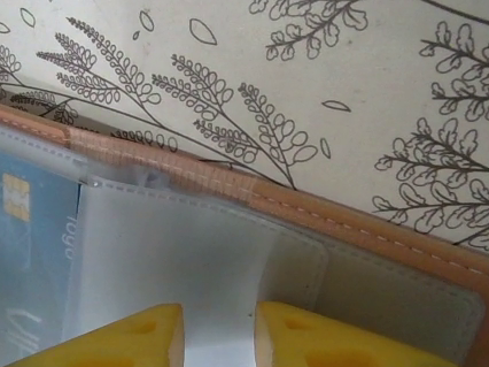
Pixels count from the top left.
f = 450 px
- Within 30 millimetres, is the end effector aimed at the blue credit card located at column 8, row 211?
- No
